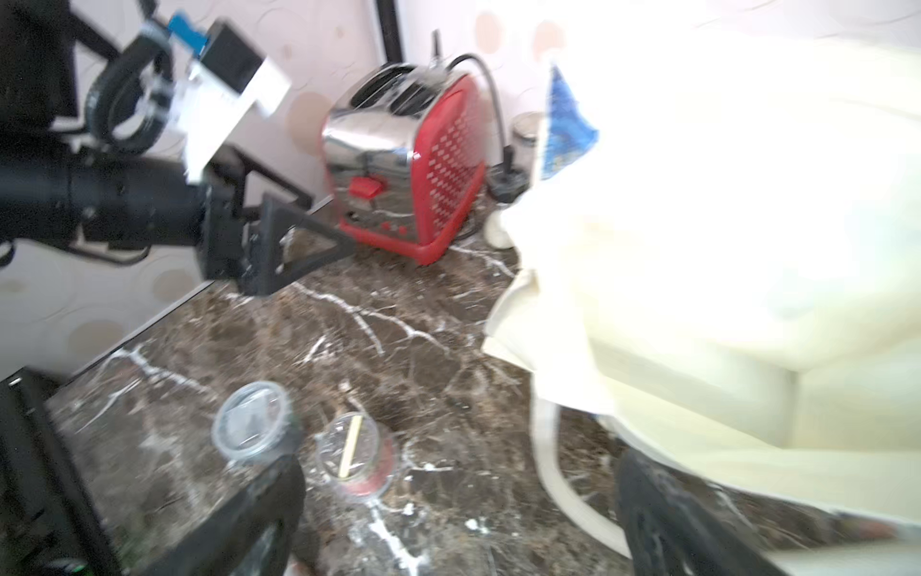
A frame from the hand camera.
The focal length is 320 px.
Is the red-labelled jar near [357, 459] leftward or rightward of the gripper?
left
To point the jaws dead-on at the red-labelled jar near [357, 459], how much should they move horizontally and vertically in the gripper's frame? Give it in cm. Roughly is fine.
left by 9 centimetres / down by 17 centimetres
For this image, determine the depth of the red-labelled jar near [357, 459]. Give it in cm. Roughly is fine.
29 centimetres
